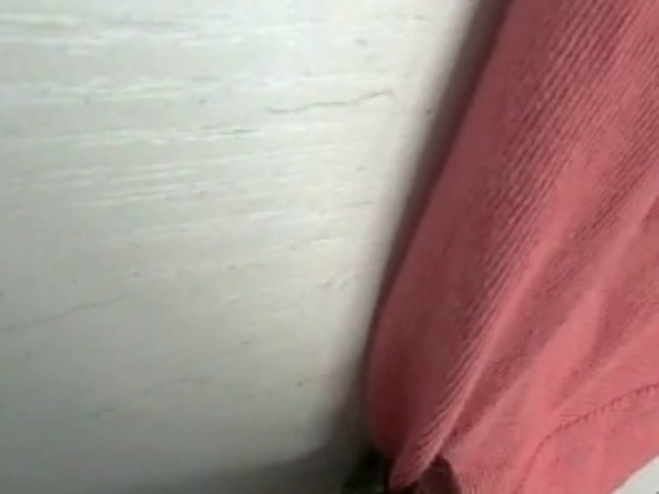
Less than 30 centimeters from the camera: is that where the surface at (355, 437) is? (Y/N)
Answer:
Y
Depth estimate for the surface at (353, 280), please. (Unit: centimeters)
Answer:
The depth is 11.0 centimeters.
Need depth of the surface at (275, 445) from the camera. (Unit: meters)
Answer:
Looks like 0.125 meters.
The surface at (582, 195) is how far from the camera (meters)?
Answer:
Roughly 0.113 meters from the viewpoint.
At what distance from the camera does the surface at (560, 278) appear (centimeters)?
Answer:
Roughly 12.3 centimeters from the viewpoint.
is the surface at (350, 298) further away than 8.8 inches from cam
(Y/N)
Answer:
N
